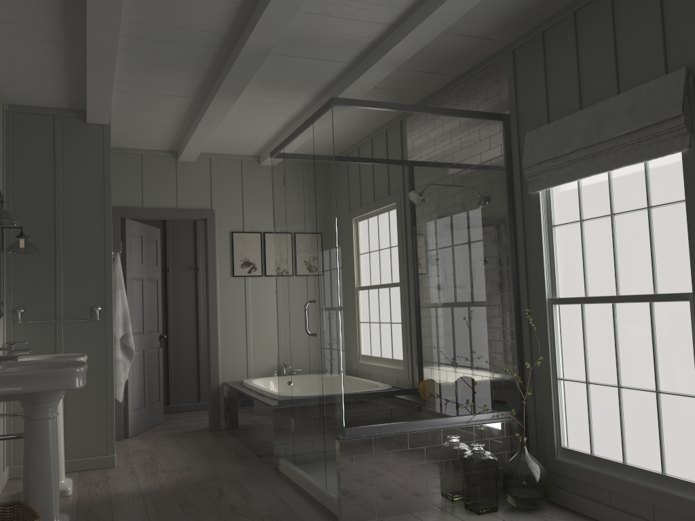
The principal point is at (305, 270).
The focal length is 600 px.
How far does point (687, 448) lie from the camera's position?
8.88 feet

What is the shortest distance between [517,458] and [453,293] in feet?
3.27

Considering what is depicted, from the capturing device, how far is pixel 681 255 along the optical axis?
2.76 metres

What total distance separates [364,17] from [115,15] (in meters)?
1.34

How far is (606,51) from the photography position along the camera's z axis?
3.09 meters

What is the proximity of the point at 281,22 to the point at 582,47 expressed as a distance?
1.63m

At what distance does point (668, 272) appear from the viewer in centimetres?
282

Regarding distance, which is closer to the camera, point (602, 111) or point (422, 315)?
point (602, 111)

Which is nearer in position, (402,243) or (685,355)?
(685,355)

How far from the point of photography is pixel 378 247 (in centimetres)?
346

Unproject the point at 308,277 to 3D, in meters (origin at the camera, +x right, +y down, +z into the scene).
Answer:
(0.02, 0.05, 3.81)

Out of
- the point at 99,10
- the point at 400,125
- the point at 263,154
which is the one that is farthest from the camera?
the point at 263,154

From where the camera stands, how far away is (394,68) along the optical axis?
12.6 feet

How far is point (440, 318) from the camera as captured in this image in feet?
11.7

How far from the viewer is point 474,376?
3611mm

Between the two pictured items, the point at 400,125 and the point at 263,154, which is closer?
the point at 400,125

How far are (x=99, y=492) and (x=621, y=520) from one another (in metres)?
3.10

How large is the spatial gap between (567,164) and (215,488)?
294 centimetres

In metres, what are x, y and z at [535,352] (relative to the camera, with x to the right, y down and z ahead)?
(1.38, 0.50, 3.60)

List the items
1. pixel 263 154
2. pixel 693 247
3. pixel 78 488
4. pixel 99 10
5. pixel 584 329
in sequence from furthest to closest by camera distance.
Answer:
1. pixel 263 154
2. pixel 78 488
3. pixel 584 329
4. pixel 99 10
5. pixel 693 247

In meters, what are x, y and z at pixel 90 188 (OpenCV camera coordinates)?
(-1.69, -0.64, 4.71)

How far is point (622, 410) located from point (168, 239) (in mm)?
5368

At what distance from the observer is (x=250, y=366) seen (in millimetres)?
6076
